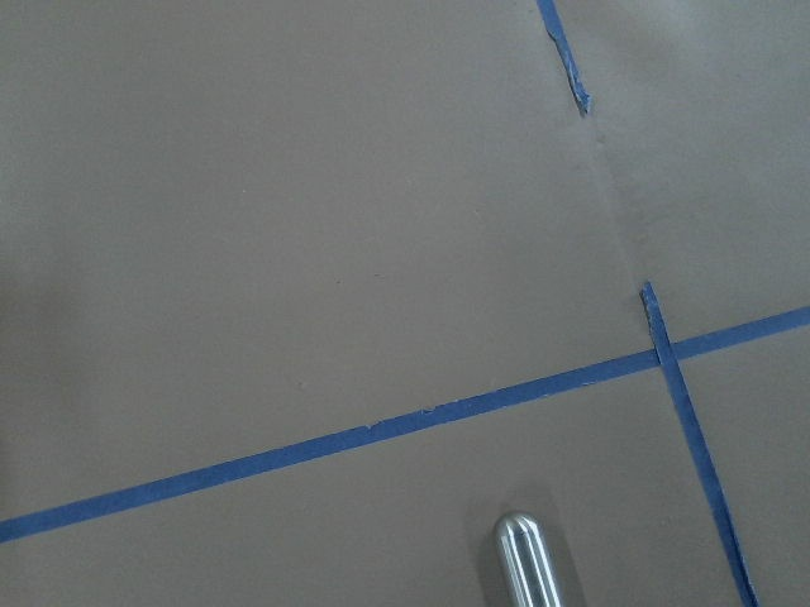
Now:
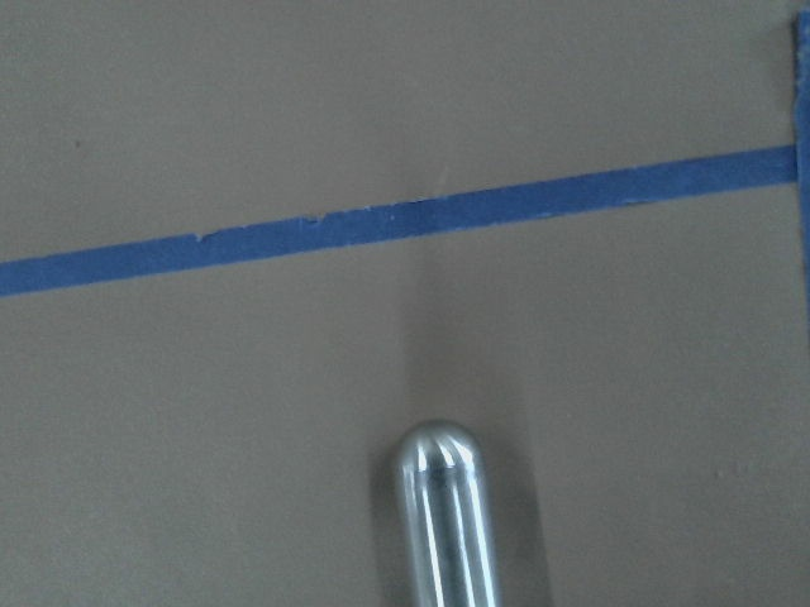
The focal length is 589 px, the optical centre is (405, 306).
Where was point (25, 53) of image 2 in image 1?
[270, 340]
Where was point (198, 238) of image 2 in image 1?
[368, 427]
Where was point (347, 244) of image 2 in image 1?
[447, 421]
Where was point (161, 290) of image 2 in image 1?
[348, 458]
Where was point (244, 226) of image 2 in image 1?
[392, 418]
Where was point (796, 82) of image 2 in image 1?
[648, 320]
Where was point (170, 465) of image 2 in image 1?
[358, 566]
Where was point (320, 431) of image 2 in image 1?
[445, 531]
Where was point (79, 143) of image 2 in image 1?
[300, 383]
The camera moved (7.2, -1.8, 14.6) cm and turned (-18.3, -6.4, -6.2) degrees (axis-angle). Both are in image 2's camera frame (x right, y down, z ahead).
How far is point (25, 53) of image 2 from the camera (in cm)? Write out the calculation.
Same point in image 1: (270, 340)
Lens distortion: small
Corrected for the turn = (270, 340) rotated by (18.3, 6.4, 6.2) degrees = (342, 138)
Shift in x = 342 - 25 = 317 px
Pixels from centre = 342 - 405 = -63 px
Depth = (focal length * move right - pixels from centre * move ahead) / shift = (589 * 7.2 - (-63) * 14.6) / 317 = (4240.8 - (-919.8)) / 317 = 5160.6 / 317 = 16.3 cm
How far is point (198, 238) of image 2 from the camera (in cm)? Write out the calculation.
Same point in image 1: (368, 427)
Lens distortion: small
Corrected for the turn = (368, 427) rotated by (18.3, 6.4, 6.2) degrees = (432, 236)
Shift in x = 432 - 198 = 234 px
Pixels from centre = 432 - 405 = 27 px
Depth = (focal length * move right - pixels from centre * move ahead) / shift = (589 * 7.2 - 27 * 14.6) / 234 = (4240.8 - 394.2) / 234 = 3846.6 / 234 = 16.4 cm
